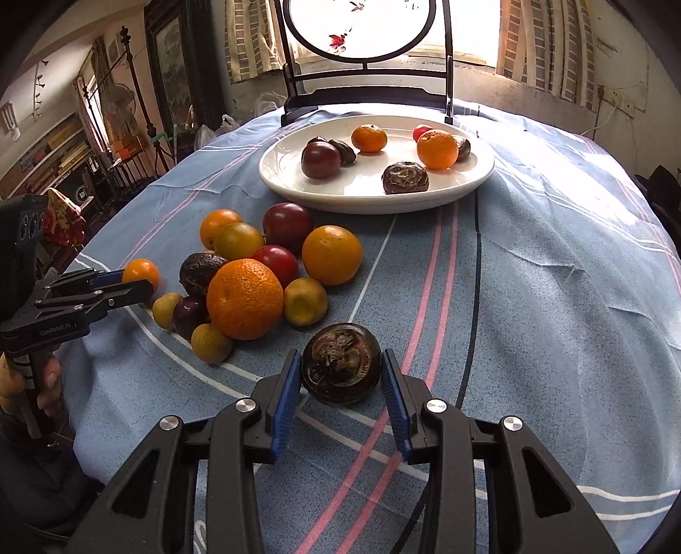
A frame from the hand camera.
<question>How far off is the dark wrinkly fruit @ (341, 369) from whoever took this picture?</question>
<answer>approximately 0.108 metres</answer>
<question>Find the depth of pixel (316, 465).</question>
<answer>approximately 0.101 metres</answer>
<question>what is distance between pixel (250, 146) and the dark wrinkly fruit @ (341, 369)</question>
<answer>approximately 0.438 metres</answer>
